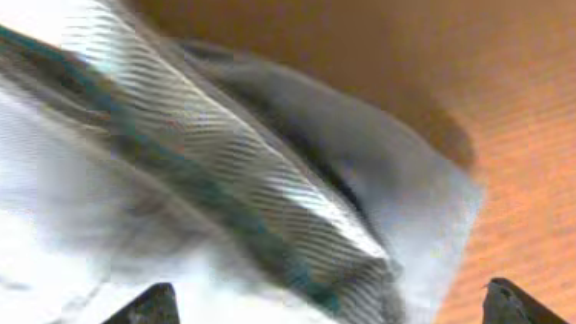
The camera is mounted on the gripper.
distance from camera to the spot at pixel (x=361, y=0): 6.4 in
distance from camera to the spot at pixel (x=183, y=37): 6.3 in
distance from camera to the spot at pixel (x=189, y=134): 6.2 in
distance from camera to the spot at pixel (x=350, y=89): 6.6 in
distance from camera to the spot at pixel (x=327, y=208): 6.4 in
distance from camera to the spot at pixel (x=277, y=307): 6.7 in
